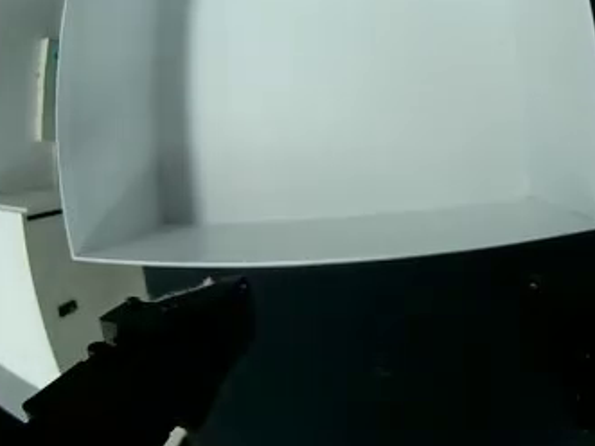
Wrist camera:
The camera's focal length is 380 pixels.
What's the depth of the white box seen at (338, 51) in this frame in millimetres? Roughly is fine. Answer: 317 mm
From the spot at (302, 344), how far is the white box seen at (338, 51) in millimetres? Roughly is fine. Answer: 290 mm
Which one's further back, the spot at (286, 9) or the spot at (299, 254)? Answer: the spot at (286, 9)
Need to know the nearer one: the spot at (302, 344) or the spot at (529, 65). Answer: the spot at (529, 65)
Looking at this photo, what's the depth of the spot at (367, 65) in millimetres? Roughly is fine. Answer: 314 mm
what is distance of the spot at (265, 254) to the camera
Report lengths in millimetres. Roughly is fine. Answer: 246 mm
Range to the spot at (243, 434) in millimetres? Roughly is fine. Answer: 434 mm
